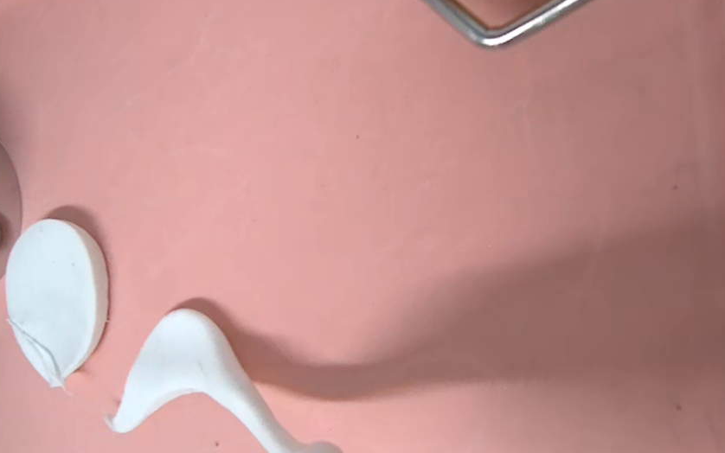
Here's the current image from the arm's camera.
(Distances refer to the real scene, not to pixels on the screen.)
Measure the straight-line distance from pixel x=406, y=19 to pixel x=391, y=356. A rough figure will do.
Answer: 90 millimetres
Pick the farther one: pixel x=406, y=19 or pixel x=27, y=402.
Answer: pixel x=27, y=402
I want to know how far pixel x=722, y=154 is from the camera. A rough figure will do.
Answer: 133 millimetres
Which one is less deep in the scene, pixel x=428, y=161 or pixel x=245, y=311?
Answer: pixel x=428, y=161
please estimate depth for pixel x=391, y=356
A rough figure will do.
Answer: 170 millimetres
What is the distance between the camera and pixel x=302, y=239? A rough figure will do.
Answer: 188 millimetres
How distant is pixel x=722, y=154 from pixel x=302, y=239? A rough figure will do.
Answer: 114 millimetres
